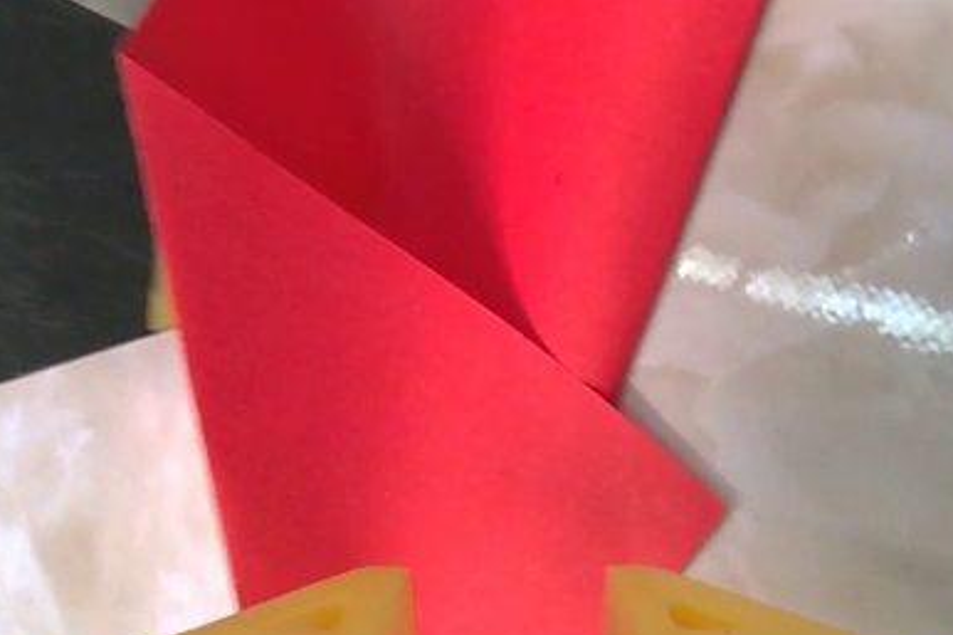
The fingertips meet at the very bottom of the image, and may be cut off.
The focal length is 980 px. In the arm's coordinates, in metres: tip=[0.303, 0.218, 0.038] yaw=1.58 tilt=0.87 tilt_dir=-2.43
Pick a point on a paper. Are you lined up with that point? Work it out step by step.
Paper: pixel (440, 43)
Going straight down, the gripper lands at: (661, 572)
Error right in the image ≈ -0.031 m
Error up in the image ≈ 0.073 m
Image right, in the arm's axes = (cos(yaw), sin(yaw)) = (cos(1.58), sin(1.58)) = (-0.009, 1.000)
Image up, in the arm's axes = (-sin(yaw), cos(yaw)) = (-1.000, -0.009)
Move = error right × image right + error up × image up = -0.031 × (-0.009, 1.000) + 0.073 × (-1.000, -0.009) = (-0.073, -0.032) m
New position = tip + move = (0.303, 0.218) + (-0.073, -0.032) = (0.230, 0.186) m
Length of the move = √((-0.073)² + (-0.032)²) = 0.080 m
Lined up (within 0.02 m)? 0.080 ≥ 0.02, so no
